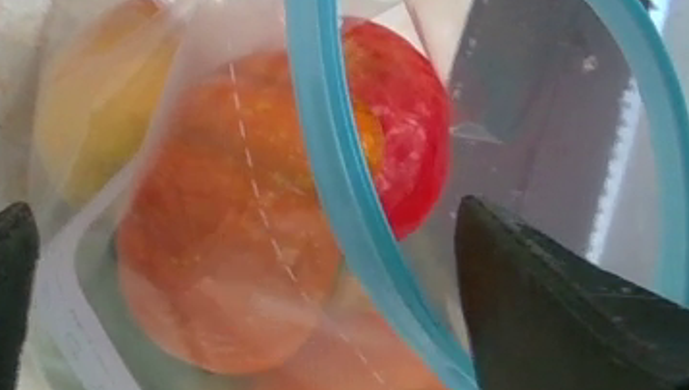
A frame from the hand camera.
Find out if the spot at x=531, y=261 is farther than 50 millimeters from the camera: yes
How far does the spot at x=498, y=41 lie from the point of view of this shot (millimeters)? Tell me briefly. About 456 millimeters.
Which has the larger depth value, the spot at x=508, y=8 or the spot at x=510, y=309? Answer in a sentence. The spot at x=508, y=8 is further.
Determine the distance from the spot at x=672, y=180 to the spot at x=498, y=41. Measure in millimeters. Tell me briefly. 252 millimeters or so.
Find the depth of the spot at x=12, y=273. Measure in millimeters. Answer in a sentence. Its depth is about 125 millimeters.
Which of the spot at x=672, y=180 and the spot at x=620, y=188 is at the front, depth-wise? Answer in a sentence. It's the spot at x=672, y=180.
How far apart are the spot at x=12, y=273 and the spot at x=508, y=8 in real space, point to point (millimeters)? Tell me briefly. 379 millimeters
